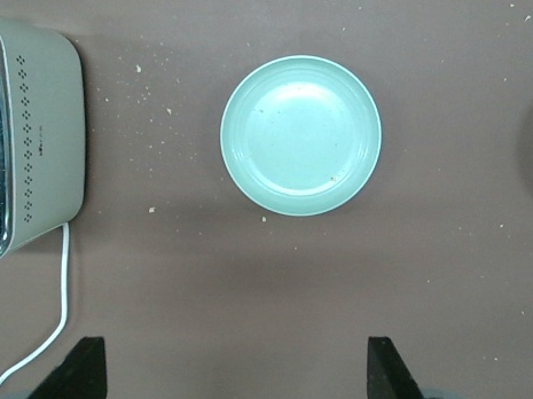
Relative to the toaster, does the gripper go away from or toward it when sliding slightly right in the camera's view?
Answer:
away from
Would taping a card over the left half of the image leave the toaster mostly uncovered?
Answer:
no
